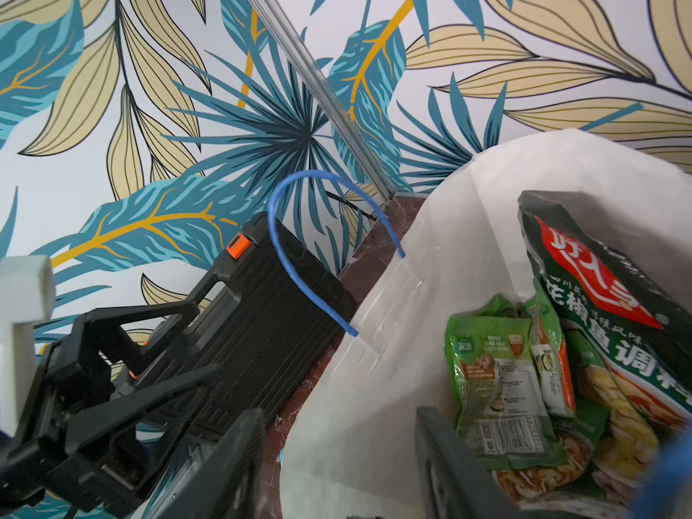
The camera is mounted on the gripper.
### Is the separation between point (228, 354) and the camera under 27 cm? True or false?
False.

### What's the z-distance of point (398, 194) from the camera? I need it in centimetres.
81.8 cm.

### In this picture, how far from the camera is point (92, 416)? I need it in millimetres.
156 mm.

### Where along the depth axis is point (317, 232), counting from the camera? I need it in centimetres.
75.2 cm.

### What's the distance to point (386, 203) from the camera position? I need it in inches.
33.7 in.

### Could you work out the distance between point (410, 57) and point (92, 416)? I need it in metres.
0.572 m.

